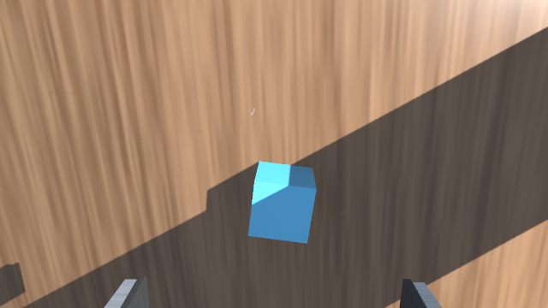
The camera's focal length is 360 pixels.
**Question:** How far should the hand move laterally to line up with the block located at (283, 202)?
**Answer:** Right: 0.3 cm.

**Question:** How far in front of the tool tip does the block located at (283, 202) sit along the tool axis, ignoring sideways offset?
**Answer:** Approx. 6.8 cm.

